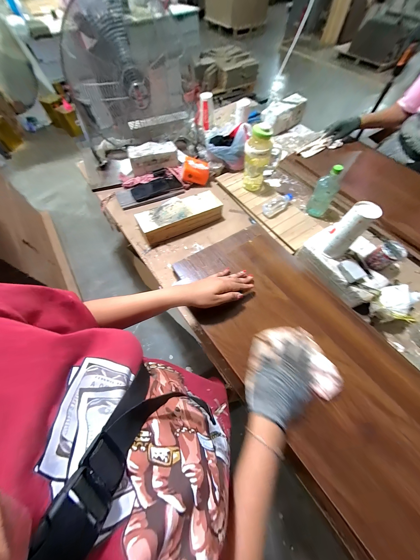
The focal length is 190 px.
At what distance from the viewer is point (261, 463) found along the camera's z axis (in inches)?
10.88

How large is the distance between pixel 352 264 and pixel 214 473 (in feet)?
2.135

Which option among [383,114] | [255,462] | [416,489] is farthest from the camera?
[383,114]

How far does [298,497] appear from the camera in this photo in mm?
1109

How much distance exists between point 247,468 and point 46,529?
0.262 m

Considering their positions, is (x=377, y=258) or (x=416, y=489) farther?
(x=377, y=258)

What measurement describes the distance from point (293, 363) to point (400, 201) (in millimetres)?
1175

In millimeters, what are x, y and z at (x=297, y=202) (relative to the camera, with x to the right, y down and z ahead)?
(419, -371, 911)

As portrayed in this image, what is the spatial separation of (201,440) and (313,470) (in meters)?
0.241

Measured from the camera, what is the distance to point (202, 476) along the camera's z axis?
192 mm

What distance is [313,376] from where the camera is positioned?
0.380 m

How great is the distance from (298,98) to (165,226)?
1120mm

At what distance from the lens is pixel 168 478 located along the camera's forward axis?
175mm

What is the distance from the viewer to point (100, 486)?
13.5cm

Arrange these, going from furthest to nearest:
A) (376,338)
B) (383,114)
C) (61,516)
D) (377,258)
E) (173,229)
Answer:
(383,114) → (173,229) → (377,258) → (376,338) → (61,516)

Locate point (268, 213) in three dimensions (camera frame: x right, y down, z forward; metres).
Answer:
(0.253, -0.287, 0.817)

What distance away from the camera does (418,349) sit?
0.612 m

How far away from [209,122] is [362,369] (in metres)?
1.527

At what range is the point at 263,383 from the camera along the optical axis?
34.3 cm

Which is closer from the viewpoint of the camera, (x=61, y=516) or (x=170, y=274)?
(x=61, y=516)

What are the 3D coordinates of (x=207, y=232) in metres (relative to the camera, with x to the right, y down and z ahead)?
(-0.009, -0.205, 0.812)

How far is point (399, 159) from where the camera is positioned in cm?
88.6
